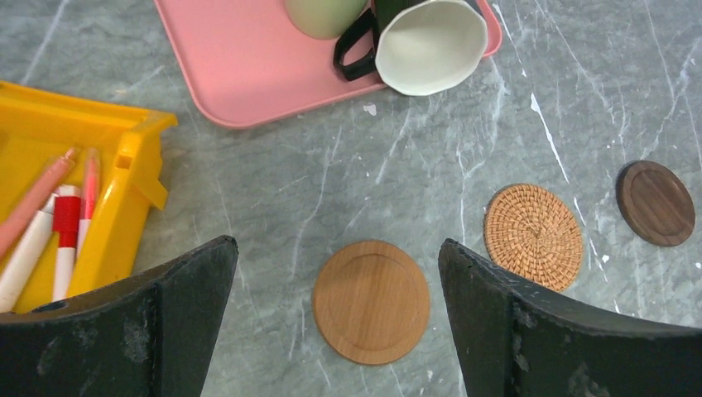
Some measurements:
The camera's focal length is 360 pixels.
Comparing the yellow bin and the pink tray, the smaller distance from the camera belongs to the yellow bin.
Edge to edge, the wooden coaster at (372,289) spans 3.5 inches.
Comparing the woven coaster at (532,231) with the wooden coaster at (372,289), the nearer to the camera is the wooden coaster.
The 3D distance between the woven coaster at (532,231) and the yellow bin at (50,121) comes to 14.7 inches.
